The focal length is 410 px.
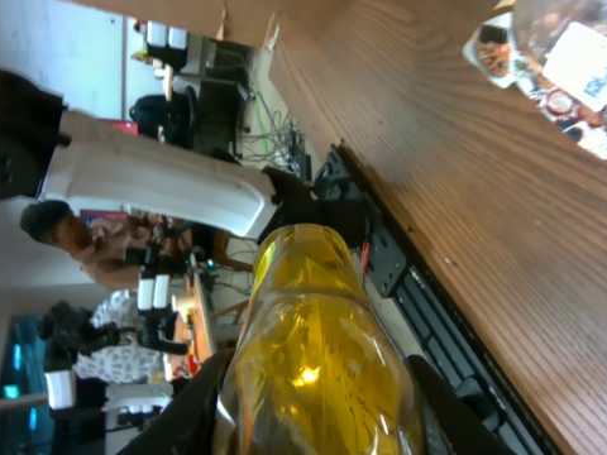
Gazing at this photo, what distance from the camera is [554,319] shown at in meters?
0.31

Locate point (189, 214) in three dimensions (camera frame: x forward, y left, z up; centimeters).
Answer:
(39.8, 10.8, 1.3)

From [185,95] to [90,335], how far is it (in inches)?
113.65

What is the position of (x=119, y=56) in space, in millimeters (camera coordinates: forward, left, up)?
(3510, 1532, 1434)

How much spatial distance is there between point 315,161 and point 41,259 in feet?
14.02

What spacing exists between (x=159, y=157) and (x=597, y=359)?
38.0cm

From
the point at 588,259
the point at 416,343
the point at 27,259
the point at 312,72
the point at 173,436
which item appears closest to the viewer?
the point at 173,436

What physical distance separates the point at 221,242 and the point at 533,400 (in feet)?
5.79

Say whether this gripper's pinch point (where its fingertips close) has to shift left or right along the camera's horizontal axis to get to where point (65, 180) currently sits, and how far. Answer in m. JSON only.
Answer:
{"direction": "left", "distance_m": 0.189}

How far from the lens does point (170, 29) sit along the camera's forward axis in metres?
1.31

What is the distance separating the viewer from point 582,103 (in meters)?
0.27

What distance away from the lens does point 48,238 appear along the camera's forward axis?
1.71m

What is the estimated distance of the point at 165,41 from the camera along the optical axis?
1332mm

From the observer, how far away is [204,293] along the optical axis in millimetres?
1691

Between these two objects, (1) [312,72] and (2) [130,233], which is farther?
(2) [130,233]

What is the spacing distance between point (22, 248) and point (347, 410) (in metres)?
4.77

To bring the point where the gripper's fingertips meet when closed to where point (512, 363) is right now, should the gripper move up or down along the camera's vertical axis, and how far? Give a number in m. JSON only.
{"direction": "down", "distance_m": 0.083}

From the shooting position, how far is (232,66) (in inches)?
137.23

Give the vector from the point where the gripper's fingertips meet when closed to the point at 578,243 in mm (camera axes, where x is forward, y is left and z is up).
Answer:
(195, -198, 23)

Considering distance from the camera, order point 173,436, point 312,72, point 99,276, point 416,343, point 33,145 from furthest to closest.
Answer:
point 99,276 > point 312,72 > point 416,343 > point 33,145 > point 173,436

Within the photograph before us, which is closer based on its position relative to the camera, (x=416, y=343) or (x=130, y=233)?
(x=416, y=343)

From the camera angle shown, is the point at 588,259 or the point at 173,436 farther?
the point at 588,259

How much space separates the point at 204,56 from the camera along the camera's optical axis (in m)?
3.41

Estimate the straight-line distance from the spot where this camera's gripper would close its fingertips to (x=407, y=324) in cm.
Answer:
37.4

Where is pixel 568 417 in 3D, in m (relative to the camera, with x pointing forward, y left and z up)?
(0.294, -0.200, -0.144)

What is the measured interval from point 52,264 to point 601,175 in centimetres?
475.0

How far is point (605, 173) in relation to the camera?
0.896 feet
